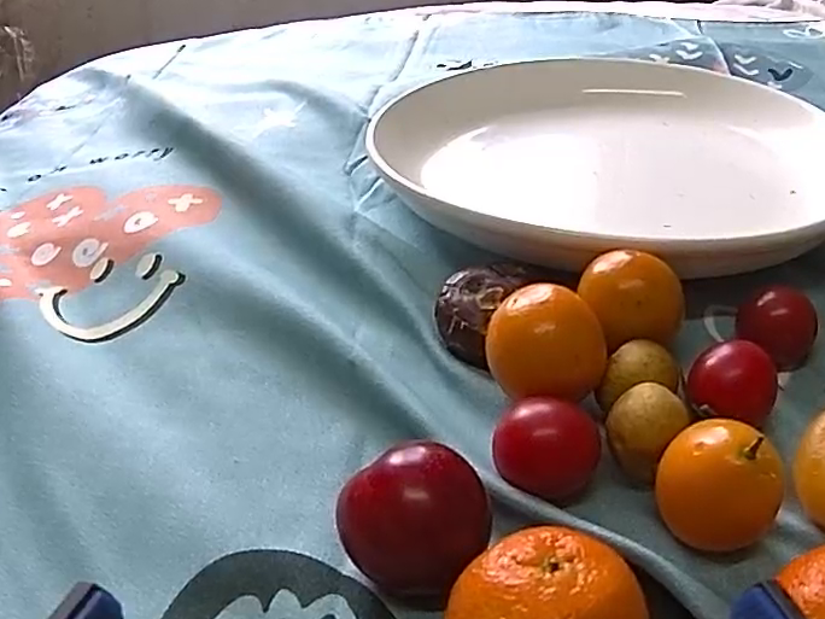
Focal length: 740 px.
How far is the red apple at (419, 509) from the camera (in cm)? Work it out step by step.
True size ≈ 3.8 cm
Edge pixels: (364, 574), (463, 459)
Apparent size = √((463 - 364)² + (574 - 459)²) = 152 px
Distance = focal length · true size / apparent size = 740 · 3.8 / 152 = 18.5 cm
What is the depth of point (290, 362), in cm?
26.9
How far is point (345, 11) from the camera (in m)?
1.091
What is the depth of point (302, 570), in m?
0.199
